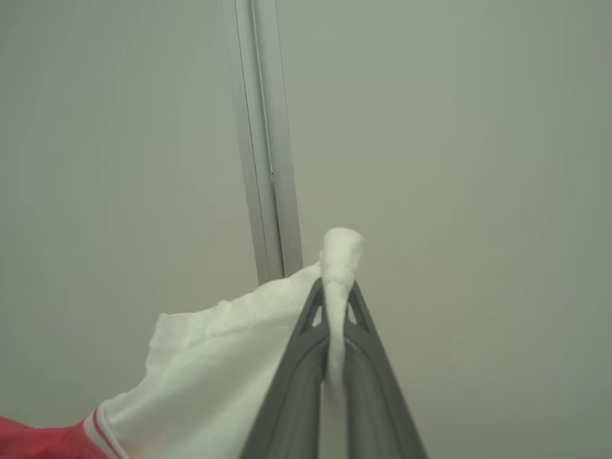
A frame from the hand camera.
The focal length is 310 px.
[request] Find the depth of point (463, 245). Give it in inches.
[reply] about 15.6in
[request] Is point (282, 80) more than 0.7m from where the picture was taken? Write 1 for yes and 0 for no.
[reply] 0
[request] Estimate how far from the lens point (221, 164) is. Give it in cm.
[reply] about 48.3cm
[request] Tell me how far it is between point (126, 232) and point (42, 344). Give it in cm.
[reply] about 32.3cm
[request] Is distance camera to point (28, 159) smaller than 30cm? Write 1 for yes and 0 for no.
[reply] 0
